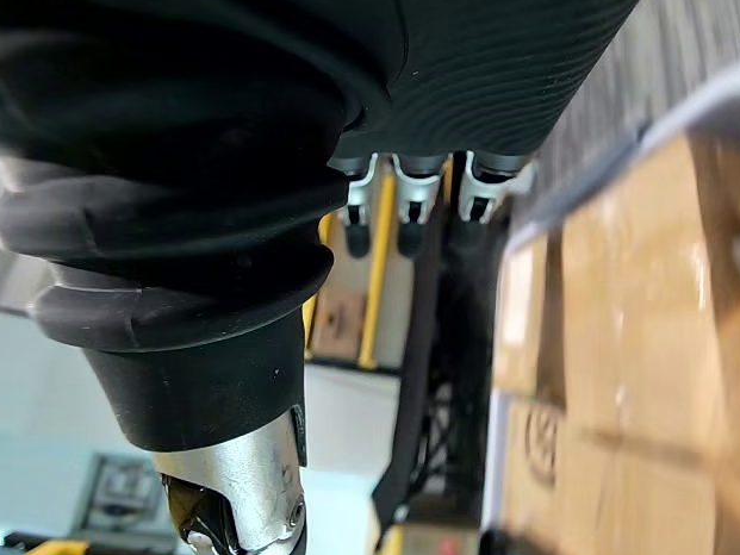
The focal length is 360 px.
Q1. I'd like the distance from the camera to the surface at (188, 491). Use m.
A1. 0.071 meters.

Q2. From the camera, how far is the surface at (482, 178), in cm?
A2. 13.5 centimeters.

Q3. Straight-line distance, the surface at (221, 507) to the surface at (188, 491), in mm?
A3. 8 millimeters.

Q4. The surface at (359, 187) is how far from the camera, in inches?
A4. 5.7 inches.

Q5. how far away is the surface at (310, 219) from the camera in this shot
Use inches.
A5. 2.4 inches.

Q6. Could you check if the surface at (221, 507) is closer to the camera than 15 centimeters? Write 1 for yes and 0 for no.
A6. 1

